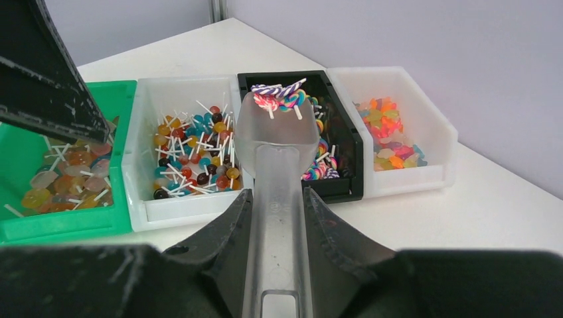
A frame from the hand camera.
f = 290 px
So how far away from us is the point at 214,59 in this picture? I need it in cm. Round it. 54 centimeters
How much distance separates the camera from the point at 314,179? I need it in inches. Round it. 13 inches
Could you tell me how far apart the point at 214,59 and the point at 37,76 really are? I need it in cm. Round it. 42 centimeters
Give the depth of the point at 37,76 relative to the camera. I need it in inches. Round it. 6 inches
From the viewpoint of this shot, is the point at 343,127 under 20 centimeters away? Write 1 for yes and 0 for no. 0
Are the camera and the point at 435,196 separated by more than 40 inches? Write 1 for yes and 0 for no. 0
